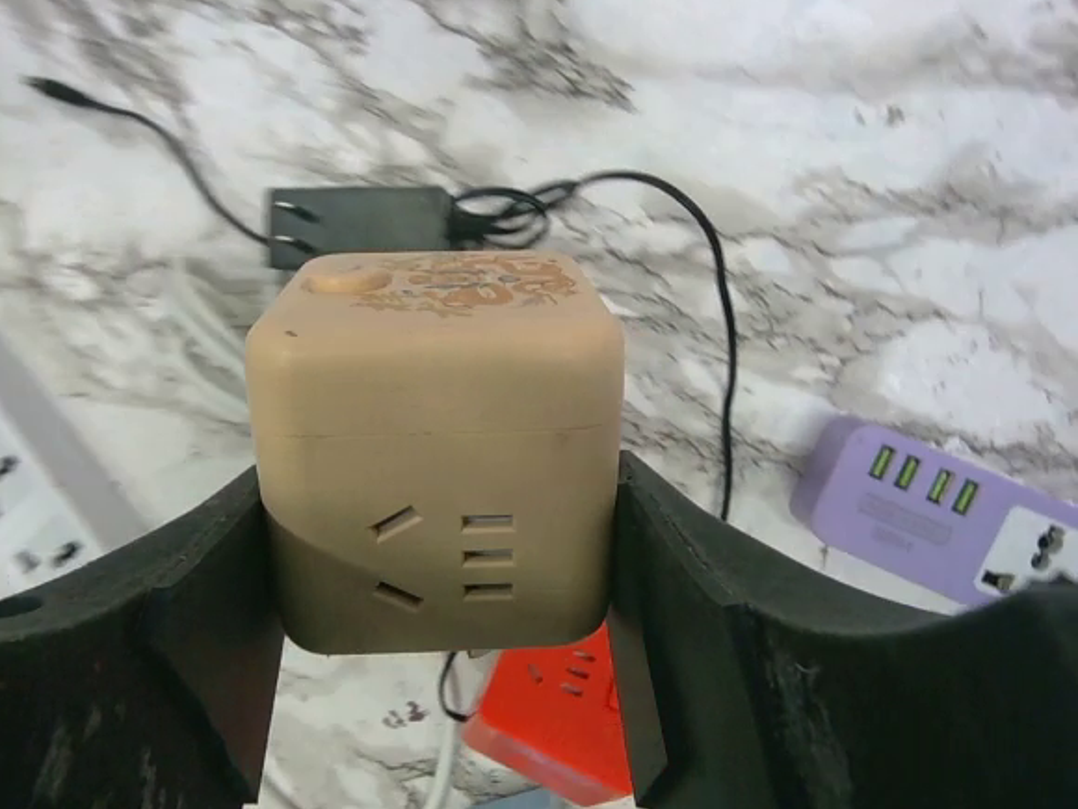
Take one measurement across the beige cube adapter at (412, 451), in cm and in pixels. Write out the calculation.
Actual size ~ 5.3 cm
Endpoints: (256, 455), (617, 448)
Size in pixels = sqrt((617 - 256)**2 + (455 - 448)**2) = 361 px
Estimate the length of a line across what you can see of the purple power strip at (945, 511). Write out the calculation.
Actual size ~ 4.8 cm
Endpoints: (916, 582), (966, 462)
Size in pixels = sqrt((966 - 916)**2 + (582 - 462)**2) = 130 px
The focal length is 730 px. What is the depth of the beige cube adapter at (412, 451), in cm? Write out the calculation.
Depth = focal length * actual size / size in pixels = 730 * 5.3 / 361 = 10.7 cm
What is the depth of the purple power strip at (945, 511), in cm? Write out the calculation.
Depth = focal length * actual size / size in pixels = 730 * 4.8 / 130 = 27.0 cm
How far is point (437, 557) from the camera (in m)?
0.111
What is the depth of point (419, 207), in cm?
27.9
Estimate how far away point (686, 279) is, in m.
0.306
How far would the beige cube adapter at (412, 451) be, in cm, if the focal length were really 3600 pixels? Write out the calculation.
Depth = focal length * actual size / size in pixels = 3600 * 5.3 / 361 = 52.9 cm
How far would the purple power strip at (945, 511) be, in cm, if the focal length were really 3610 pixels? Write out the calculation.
Depth = focal length * actual size / size in pixels = 3610 * 4.8 / 130 = 133.3 cm
